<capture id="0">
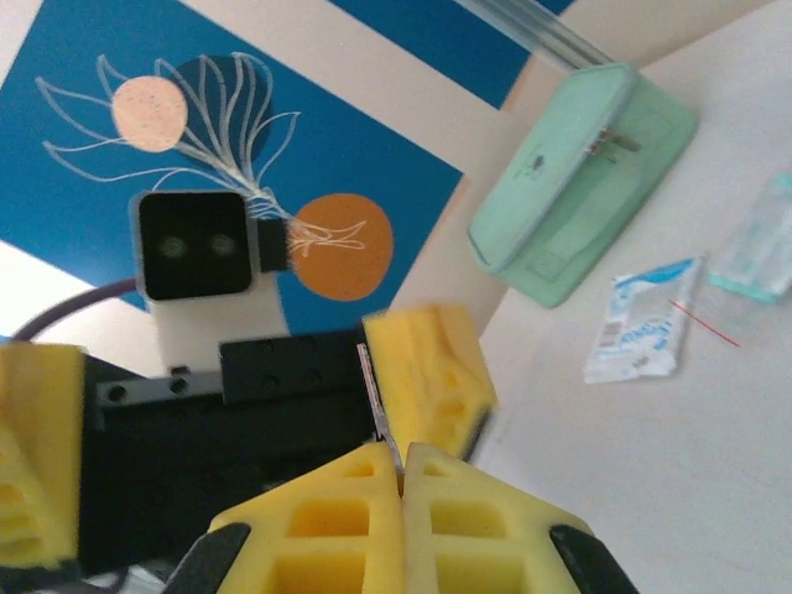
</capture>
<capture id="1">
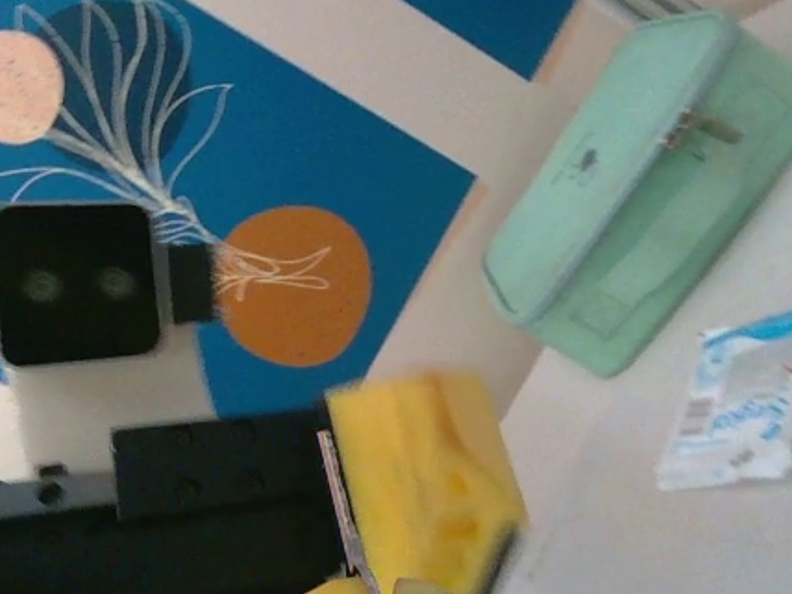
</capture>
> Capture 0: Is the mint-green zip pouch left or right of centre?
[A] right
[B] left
[A]
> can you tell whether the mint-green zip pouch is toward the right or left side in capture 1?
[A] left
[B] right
[B]
